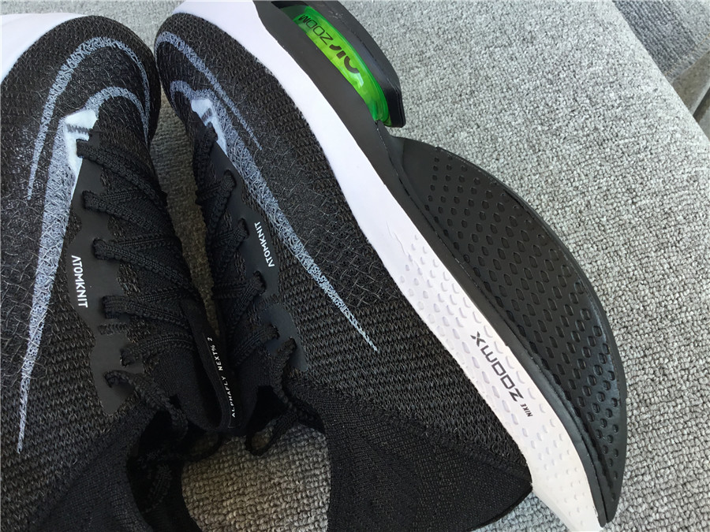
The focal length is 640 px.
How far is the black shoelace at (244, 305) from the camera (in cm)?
24.2
